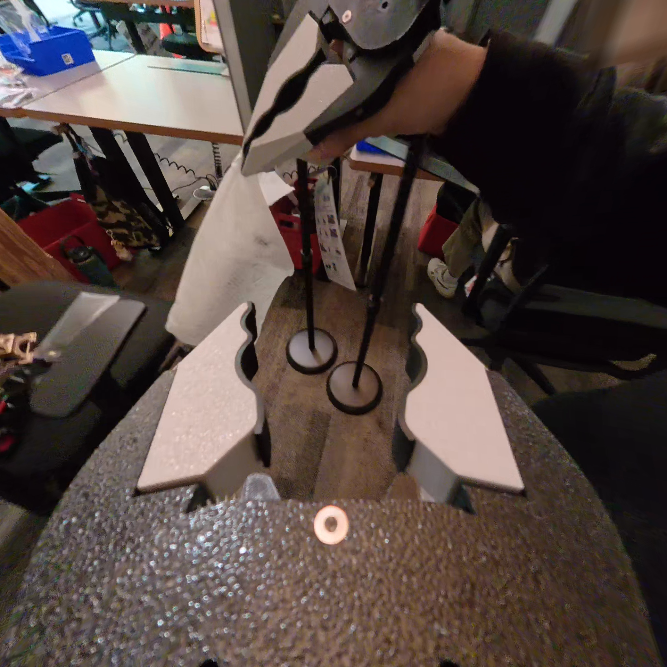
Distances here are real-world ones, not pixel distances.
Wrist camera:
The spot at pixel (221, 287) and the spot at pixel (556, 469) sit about 249mm from each other.
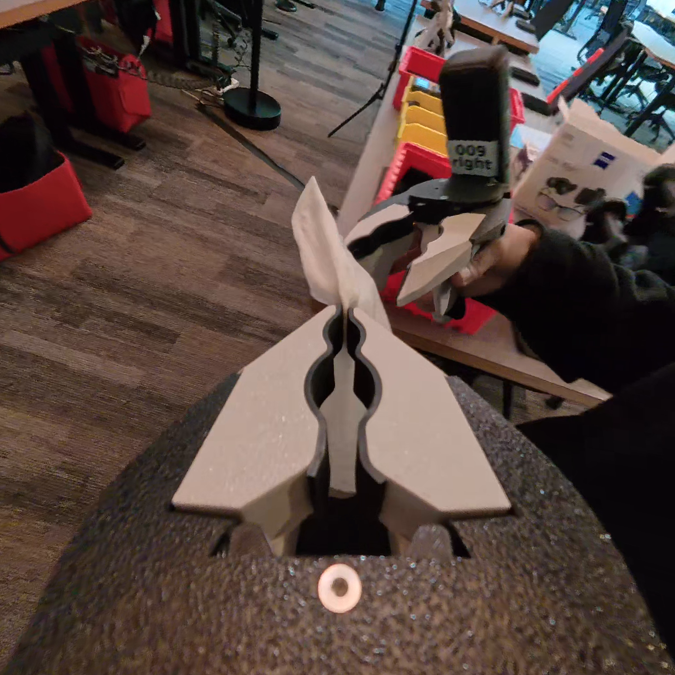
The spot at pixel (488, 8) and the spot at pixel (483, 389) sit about 2642mm from each other.
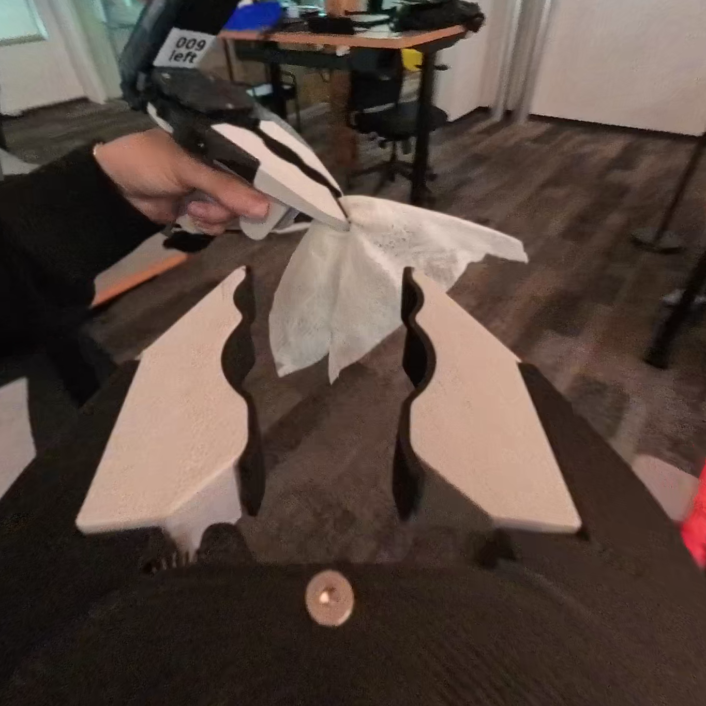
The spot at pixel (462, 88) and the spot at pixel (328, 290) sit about 4474mm from each other.
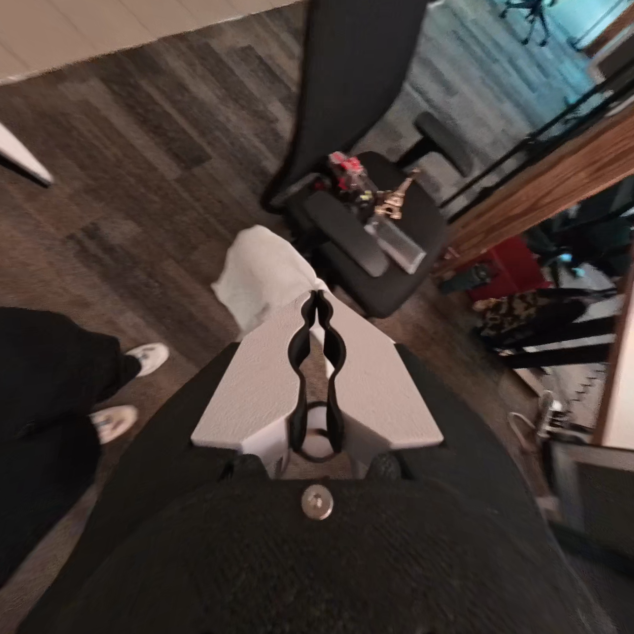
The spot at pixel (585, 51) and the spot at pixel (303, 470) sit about 6186mm from each other.
